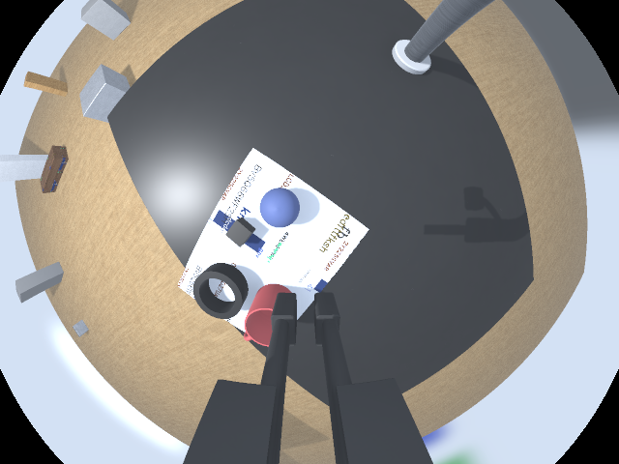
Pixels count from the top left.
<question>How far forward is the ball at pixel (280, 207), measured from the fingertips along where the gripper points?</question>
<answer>21.6 cm along the approach axis.</answer>
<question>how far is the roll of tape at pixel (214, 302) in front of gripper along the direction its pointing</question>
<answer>Something like 26.9 cm.</answer>
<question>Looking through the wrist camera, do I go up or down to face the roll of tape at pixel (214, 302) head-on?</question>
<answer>Direction: down.</answer>
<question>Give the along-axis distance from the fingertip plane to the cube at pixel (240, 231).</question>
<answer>24.9 cm or so.</answer>
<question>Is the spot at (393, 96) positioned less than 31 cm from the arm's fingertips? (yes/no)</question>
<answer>no</answer>
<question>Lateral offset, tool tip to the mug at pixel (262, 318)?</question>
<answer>8.9 cm left, roughly.</answer>
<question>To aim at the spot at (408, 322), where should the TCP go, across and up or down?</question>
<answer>The offset is 24.7 cm right and 22.9 cm down.</answer>
